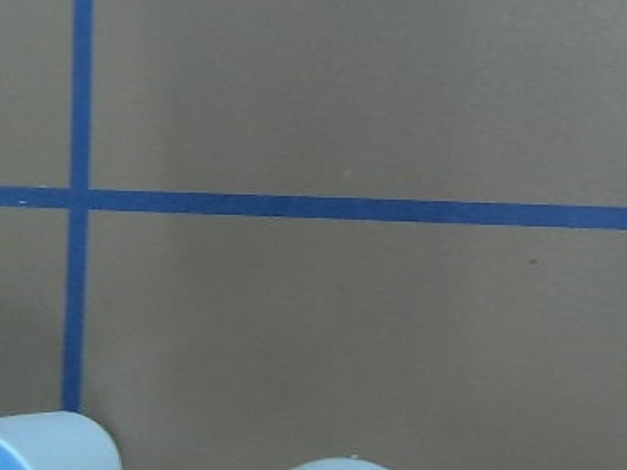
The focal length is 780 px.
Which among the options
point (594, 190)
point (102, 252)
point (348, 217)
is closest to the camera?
point (594, 190)

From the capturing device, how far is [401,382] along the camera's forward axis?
0.355 meters

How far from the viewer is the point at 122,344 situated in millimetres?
385

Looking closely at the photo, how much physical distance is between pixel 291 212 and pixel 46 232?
0.122 metres

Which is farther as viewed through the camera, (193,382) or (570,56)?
(193,382)

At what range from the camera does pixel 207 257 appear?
377 mm

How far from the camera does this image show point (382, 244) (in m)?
0.359

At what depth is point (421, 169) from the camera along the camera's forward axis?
0.356m

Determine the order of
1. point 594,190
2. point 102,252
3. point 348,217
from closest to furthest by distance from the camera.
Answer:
point 594,190 < point 348,217 < point 102,252

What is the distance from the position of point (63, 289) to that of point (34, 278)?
16 millimetres

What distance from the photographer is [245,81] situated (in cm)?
37.5

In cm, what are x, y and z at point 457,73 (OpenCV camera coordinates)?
(6.6, -7.4, 35.4)

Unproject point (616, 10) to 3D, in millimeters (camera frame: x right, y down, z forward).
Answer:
(135, -100, 339)

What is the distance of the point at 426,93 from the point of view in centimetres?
35.6

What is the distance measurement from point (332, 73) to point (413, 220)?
7.9 centimetres

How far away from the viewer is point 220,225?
376 millimetres

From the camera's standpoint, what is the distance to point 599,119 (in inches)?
13.35

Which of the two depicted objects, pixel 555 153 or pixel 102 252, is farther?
pixel 102 252

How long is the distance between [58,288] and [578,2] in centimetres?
28.0

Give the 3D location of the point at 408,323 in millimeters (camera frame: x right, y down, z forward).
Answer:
(43, 41, 355)

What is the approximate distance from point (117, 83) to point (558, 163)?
8.38 inches

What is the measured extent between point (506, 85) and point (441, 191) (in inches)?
2.22

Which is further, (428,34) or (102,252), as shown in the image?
(102,252)
